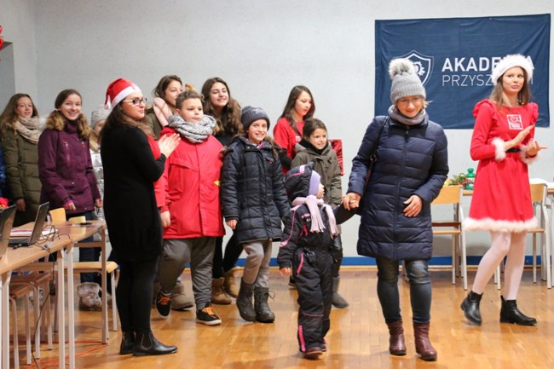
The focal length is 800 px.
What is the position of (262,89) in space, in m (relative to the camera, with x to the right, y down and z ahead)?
(-0.14, -0.98, 8.23)

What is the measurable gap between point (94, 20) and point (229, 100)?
113 inches

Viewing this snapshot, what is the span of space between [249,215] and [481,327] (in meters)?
1.73

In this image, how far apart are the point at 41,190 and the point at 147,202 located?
2265 mm

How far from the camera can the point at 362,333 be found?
5.25 meters

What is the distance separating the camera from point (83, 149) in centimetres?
629

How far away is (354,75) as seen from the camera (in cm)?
816

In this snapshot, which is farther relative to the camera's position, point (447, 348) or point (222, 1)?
point (222, 1)

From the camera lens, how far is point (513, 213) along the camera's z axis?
538cm

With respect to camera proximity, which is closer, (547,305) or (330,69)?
(547,305)

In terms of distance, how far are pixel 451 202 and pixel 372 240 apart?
2896 millimetres

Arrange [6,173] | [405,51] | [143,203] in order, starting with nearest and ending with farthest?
1. [143,203]
2. [6,173]
3. [405,51]

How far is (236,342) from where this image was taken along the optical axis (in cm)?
507

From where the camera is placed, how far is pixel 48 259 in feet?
18.1

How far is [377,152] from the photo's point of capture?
4.61m

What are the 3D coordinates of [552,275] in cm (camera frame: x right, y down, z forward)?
(239, 79, 697)

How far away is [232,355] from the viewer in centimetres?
473

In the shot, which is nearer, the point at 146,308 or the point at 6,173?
the point at 146,308

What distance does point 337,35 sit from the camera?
8.12 m

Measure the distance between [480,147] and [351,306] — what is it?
1622 millimetres

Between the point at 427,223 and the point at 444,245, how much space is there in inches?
146

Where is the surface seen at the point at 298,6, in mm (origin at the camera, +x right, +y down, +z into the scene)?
(220, -1806, 8141)

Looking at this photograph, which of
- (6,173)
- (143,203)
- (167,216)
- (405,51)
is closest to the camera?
(143,203)
